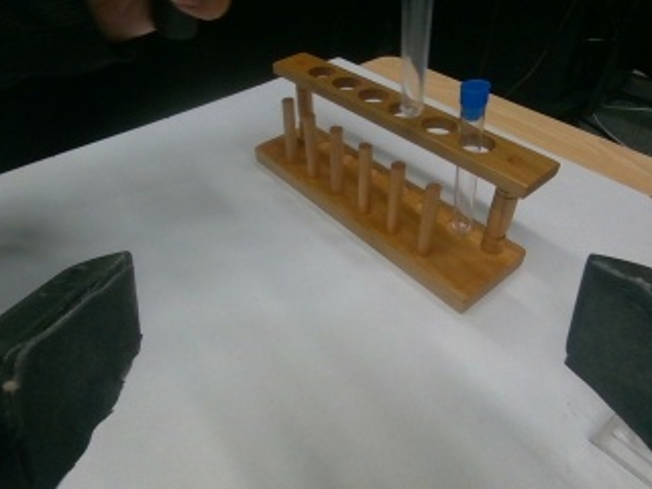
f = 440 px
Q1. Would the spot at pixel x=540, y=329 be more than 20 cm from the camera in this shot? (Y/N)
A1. Y

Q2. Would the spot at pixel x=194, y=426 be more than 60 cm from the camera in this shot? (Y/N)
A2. N

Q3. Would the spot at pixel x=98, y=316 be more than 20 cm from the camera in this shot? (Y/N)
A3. N

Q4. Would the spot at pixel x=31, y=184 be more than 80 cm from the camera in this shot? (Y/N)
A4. N

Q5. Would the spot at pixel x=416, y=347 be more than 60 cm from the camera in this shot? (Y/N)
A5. N

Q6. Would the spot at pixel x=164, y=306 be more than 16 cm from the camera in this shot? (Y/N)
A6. Y

